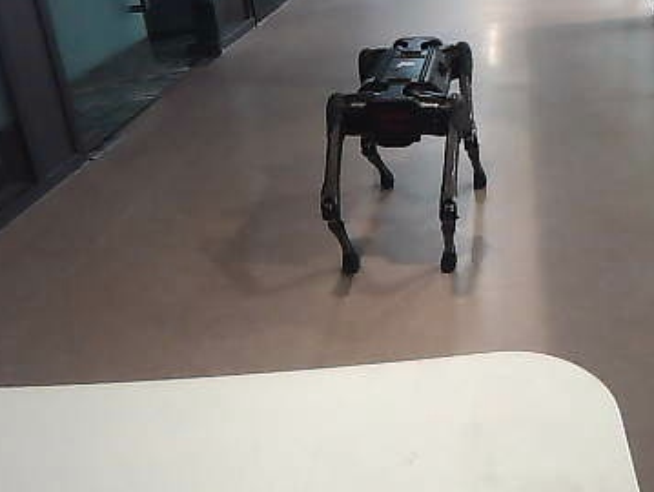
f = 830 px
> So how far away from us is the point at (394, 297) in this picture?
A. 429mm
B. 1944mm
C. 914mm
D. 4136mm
B.
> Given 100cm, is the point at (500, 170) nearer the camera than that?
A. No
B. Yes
A.
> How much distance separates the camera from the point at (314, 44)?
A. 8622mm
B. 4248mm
B.
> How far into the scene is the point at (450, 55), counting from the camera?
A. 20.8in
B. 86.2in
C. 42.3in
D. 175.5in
B.
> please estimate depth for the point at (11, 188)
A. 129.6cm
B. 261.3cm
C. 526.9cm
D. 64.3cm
B.
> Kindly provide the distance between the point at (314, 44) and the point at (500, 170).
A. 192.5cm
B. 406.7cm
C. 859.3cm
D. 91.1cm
A.
